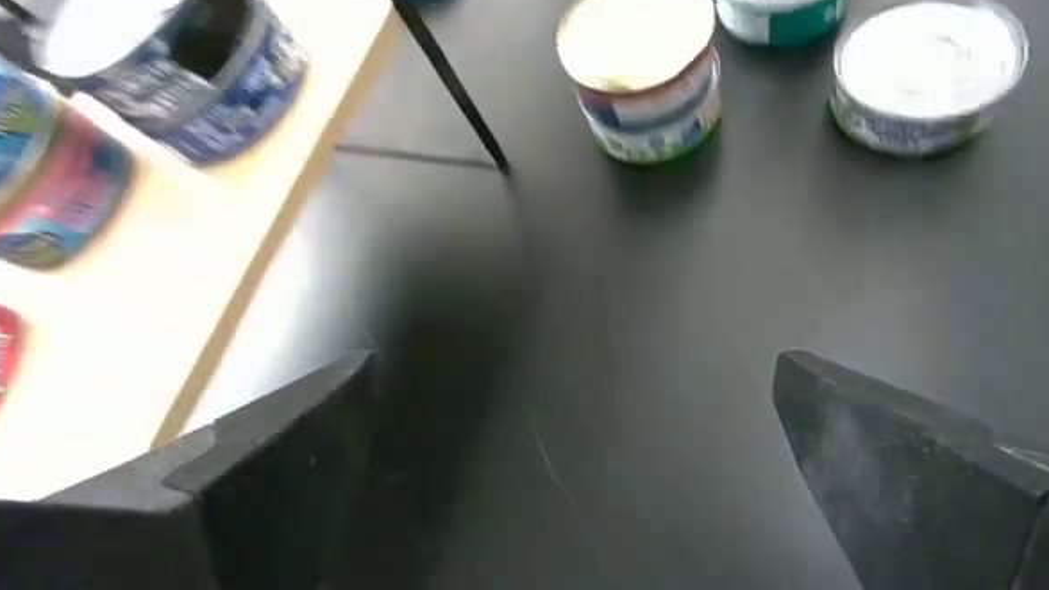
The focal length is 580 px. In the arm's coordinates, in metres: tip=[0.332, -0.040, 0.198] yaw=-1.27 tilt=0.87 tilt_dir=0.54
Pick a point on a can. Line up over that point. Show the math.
Can: at (928, 63)
Where the gripper would land: (664, 501)
Offset right in the image: about 0.164 m
Offset up in the image: about 0.205 m
Image right, in the arm's axes = (cos(yaw), sin(yaw)) = (cos(-1.27), sin(-1.27)) = (0.296, -0.955)
Image up, in the arm's axes = (-sin(yaw), cos(yaw)) = (0.955, 0.296)
Move = offset right * image right + offset up * image up = 0.164 * (0.296, -0.955) + 0.205 * (0.955, 0.296) = (0.244, -0.096) m
Target = tip + move = (0.332, -0.040) + (0.244, -0.096) = (0.576, -0.136) m
Length of the move = sqrt(0.244^2 + (-0.096)^2) = 0.262 m
Lined up before the move (within 0.02 m)? 0.262 >= 0.02, so no
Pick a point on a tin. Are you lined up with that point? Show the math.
Tin: at (638, 24)
Where the gripper would land: (664, 501)
Offset right in the image: about 0.020 m, ignoring height (the point only appears left of the landing spot because of the viewpoint)
Offset up in the image: about 0.240 m
Image right, in the arm's axes = (cos(yaw), sin(yaw)) = (cos(-1.27), sin(-1.27)) = (0.296, -0.955)
Image up, in the arm's axes = (-sin(yaw), cos(yaw)) = (0.955, 0.296)
Move = offset right * image right + offset up * image up = 0.020 * (0.296, -0.955) + 0.240 * (0.955, 0.296) = (0.235, 0.052) m
Target = tip + move = (0.332, -0.040) + (0.235, 0.052) = (0.567, 0.012) m
Length of the move = sqrt(0.235^2 + 0.052^2) = 0.241 m
Lined up (within 0.02 m)? 0.241 >= 0.02, so no
